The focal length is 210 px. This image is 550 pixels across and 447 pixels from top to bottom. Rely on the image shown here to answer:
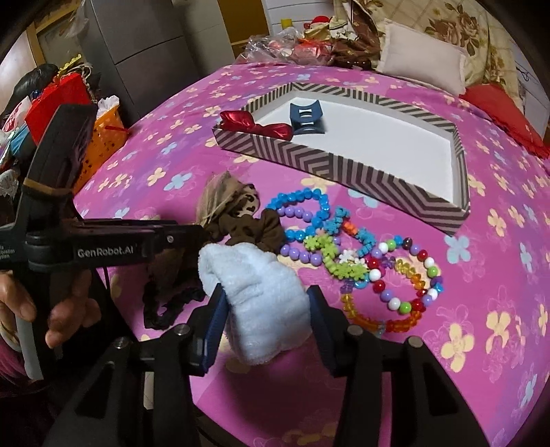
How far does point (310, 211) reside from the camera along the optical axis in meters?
0.198

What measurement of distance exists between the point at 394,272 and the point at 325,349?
0.363 ft

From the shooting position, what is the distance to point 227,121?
0.873 ft

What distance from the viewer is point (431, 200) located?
14.1 cm

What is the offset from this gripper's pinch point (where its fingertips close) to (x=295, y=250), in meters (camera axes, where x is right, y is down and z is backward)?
(0.023, -0.024, -0.041)

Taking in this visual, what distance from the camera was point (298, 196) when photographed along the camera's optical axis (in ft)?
0.662

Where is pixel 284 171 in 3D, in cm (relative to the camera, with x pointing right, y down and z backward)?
(2.2, -7.6, -24.0)

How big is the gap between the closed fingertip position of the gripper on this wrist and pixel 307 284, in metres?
0.043

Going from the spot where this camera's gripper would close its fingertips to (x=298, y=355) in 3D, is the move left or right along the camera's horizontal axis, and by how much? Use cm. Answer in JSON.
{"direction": "right", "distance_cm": 2.2}

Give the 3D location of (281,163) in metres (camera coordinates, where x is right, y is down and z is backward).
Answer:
(0.019, -0.087, -0.242)

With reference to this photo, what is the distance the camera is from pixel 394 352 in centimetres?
6.1

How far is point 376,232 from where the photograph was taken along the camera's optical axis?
0.171 metres

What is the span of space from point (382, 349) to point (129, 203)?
35.0cm

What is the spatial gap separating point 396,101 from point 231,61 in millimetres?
1519

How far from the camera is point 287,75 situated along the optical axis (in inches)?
20.52

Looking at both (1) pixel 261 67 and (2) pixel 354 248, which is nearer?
(2) pixel 354 248

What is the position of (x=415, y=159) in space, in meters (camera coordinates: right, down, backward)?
(0.198, -0.101, -0.213)

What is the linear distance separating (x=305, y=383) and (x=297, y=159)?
0.211m

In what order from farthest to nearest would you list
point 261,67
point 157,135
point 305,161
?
point 261,67 → point 157,135 → point 305,161

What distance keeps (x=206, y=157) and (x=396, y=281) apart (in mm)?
293

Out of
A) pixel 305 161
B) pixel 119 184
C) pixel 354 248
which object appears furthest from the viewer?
pixel 119 184

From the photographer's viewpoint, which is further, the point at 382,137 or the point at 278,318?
the point at 382,137

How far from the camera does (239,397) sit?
0.117 meters

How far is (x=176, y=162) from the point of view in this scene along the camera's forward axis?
12.21 inches

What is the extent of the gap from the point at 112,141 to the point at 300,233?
0.588m

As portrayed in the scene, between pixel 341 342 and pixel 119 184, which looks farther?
pixel 119 184

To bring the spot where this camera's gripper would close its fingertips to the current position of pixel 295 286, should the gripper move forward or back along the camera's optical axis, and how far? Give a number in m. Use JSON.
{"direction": "back", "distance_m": 0.023}
